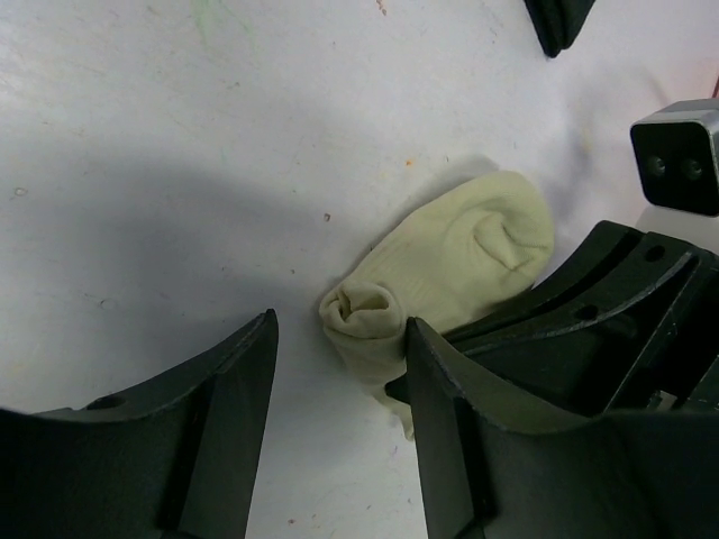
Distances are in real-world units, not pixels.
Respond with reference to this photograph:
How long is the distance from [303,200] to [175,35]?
0.060 metres

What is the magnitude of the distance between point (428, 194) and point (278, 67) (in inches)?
3.21

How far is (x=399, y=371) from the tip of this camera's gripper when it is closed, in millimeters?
35

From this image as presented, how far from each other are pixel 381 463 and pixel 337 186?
13.3 cm

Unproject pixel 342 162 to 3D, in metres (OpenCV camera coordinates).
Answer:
(-0.006, -0.039, 0.157)

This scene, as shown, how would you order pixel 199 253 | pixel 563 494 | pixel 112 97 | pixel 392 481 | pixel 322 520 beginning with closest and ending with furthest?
pixel 563 494 < pixel 112 97 < pixel 199 253 < pixel 322 520 < pixel 392 481

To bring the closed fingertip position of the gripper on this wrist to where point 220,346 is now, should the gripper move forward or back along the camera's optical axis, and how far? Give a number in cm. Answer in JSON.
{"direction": "back", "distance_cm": 3.9}

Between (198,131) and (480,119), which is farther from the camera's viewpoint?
(480,119)

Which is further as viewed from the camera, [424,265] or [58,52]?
[424,265]

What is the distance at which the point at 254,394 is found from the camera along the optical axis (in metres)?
0.118

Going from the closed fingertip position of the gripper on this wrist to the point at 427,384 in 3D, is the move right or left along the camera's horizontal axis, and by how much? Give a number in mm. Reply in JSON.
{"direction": "right", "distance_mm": 22}

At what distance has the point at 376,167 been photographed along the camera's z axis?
167mm

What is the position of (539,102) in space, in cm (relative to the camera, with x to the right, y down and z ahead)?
(9.2, -8.5, 22.0)

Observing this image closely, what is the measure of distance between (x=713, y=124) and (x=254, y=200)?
0.569ft

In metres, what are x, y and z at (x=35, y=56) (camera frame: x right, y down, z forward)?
(-0.074, -0.050, 0.100)

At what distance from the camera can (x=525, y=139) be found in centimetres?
22.0

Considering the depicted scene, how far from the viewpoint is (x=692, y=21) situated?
0.304 m

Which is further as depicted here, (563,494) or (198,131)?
(198,131)

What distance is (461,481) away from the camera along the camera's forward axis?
2.73 inches

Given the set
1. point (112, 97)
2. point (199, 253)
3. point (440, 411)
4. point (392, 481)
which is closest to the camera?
point (440, 411)

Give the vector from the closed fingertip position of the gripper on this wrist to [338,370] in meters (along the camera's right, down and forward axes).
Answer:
(-0.002, 0.022, 0.030)

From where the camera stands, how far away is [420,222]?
7.04 inches

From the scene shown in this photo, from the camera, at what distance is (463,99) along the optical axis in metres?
0.187

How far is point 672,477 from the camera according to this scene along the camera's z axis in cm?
3.1

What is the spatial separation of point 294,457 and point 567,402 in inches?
4.38

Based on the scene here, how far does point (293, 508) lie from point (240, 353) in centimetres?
10.9

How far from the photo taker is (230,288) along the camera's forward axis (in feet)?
0.468
